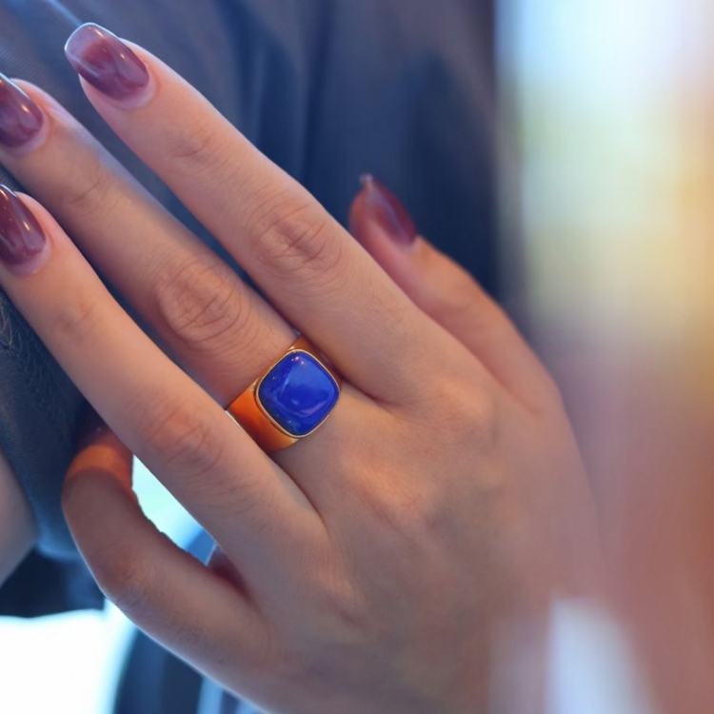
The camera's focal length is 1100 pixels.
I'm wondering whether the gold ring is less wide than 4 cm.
yep

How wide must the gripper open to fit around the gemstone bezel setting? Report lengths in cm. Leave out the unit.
1.4

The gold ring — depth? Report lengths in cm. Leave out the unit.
19.3

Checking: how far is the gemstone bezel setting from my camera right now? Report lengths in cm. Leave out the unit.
19.4

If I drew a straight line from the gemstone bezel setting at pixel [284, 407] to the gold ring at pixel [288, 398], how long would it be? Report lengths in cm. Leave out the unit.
0.2

